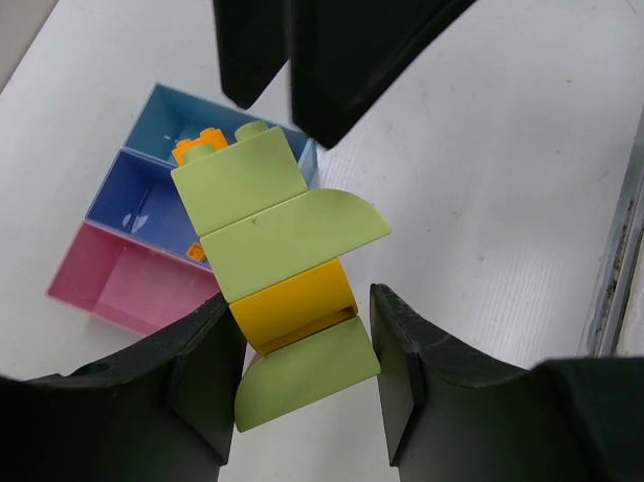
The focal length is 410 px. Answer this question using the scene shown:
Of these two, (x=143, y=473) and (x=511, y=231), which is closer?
(x=143, y=473)

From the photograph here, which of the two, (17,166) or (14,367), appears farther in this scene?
(17,166)

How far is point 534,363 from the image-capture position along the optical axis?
1.287ft

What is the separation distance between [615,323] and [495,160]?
20.2cm

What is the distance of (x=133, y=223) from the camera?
1.430 feet

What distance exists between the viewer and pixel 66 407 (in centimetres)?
4.7

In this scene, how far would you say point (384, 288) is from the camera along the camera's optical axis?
134 millimetres

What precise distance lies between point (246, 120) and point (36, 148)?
0.261 m

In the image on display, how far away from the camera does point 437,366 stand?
0.072 metres

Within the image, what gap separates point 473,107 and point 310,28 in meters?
0.429

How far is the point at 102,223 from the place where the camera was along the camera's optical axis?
0.366 m

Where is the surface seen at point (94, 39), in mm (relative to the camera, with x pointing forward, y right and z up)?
(497, -276, 245)

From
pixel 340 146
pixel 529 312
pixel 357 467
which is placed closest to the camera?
pixel 357 467

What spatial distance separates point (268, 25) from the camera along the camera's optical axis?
151 millimetres

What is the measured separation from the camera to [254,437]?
0.386m

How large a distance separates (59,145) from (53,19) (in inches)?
6.80

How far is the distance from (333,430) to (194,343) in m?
0.337

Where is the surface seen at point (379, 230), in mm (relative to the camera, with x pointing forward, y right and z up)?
(110, 15, 3)

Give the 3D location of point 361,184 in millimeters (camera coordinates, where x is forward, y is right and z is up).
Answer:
(441, 43, 61)

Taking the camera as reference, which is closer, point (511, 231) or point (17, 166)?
point (511, 231)

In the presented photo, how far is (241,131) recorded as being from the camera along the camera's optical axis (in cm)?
11.7

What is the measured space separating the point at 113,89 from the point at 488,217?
0.449m

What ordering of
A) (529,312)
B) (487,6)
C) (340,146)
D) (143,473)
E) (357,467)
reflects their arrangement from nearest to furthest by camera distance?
1. (143,473)
2. (357,467)
3. (529,312)
4. (340,146)
5. (487,6)
